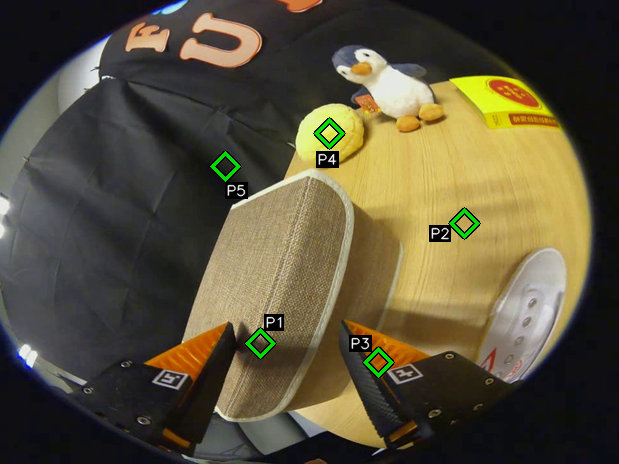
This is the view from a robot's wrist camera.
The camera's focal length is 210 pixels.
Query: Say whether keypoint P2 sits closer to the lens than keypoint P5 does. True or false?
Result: true
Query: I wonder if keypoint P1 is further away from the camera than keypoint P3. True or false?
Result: true
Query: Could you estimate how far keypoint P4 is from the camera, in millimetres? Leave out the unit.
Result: 404
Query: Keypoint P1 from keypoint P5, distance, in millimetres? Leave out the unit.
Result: 926
